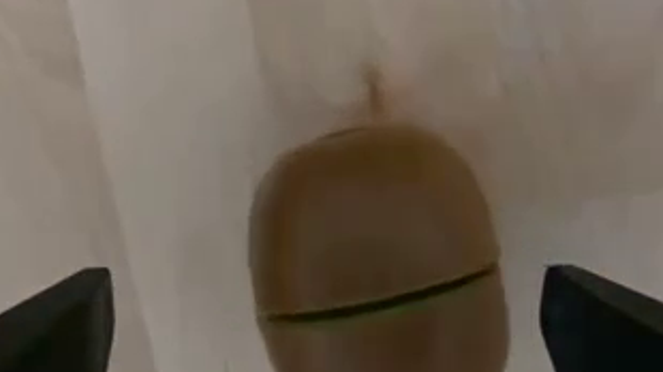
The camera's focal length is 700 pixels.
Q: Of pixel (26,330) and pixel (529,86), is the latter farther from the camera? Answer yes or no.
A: yes
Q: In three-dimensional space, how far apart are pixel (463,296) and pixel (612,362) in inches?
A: 1.7 in
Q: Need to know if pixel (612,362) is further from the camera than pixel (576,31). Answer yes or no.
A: no
